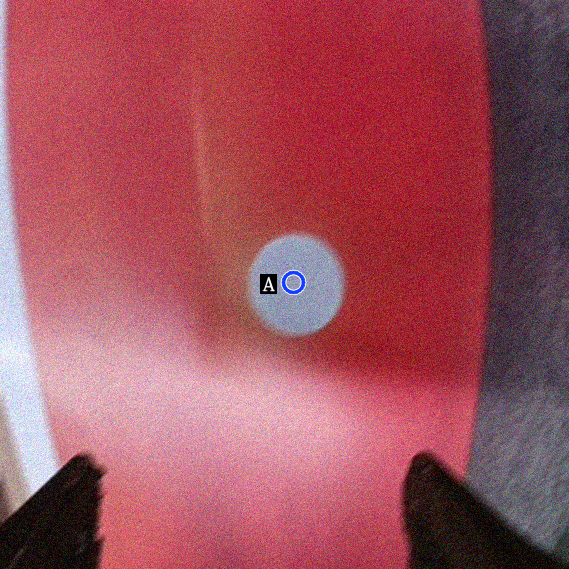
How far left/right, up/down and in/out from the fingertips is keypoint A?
right by 11 millimeters, up by 25 millimeters, forward by 44 millimeters

